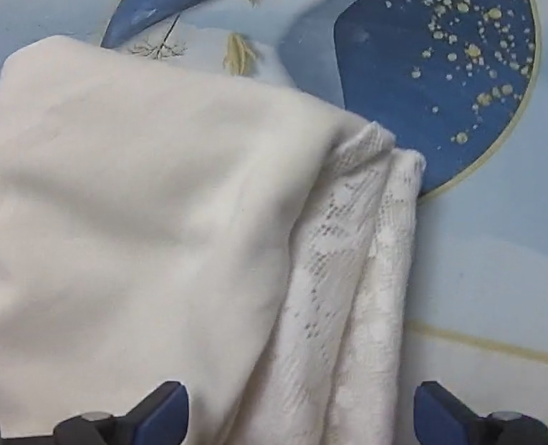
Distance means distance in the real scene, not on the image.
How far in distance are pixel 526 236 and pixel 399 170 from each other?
0.200 feet

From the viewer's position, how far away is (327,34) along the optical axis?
9.57 inches

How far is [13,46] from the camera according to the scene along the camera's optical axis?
331mm

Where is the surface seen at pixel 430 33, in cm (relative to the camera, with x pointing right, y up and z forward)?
(7.0, 8.9, 22.9)

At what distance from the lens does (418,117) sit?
0.713ft

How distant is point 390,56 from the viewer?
230mm

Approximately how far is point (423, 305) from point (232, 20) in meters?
0.172

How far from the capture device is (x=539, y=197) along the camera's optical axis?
19.5cm

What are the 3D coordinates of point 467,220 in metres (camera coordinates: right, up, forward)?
(0.076, 0.002, 0.201)

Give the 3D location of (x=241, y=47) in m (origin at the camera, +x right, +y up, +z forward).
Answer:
(-0.017, 0.087, 0.255)

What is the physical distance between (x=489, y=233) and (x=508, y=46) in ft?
0.296

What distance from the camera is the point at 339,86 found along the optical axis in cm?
23.2

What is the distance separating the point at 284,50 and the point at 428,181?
95mm

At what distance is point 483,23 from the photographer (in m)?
0.224

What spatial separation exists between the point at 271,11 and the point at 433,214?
134 mm

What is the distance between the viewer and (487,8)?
0.741ft

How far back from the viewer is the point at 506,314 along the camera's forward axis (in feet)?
0.614
